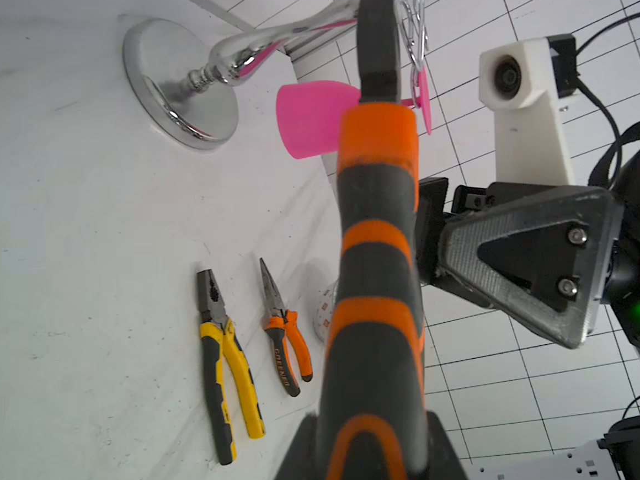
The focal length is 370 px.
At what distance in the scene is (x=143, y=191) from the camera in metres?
0.394

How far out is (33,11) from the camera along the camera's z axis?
34.9 centimetres

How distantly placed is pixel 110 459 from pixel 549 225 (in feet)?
1.110

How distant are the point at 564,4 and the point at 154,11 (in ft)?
2.180

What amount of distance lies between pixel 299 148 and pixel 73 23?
0.242 meters

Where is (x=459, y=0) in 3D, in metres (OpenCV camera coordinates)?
(0.272, -0.436, 0.670)

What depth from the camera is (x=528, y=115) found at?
170mm

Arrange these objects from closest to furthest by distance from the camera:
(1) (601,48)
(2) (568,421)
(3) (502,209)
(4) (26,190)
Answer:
(3) (502,209)
(4) (26,190)
(1) (601,48)
(2) (568,421)

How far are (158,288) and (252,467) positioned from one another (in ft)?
0.676

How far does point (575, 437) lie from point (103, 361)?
0.834 meters

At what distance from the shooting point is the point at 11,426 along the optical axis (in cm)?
26.6

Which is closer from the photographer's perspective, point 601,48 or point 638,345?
point 638,345

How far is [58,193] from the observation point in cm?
32.5

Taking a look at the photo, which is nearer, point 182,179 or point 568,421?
point 182,179

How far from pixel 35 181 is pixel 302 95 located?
260 mm

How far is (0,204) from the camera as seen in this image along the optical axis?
0.291 metres

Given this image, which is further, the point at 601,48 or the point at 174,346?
the point at 601,48

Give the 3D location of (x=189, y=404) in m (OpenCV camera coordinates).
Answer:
(-0.119, 0.143, 0.376)

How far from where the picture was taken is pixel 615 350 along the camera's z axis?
0.653 m

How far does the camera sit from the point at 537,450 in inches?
29.34

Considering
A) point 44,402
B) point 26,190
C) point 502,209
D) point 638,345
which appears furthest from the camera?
point 26,190

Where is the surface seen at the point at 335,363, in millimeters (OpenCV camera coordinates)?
(4, 21, 70)

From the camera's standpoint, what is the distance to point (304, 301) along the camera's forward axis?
59.2 cm
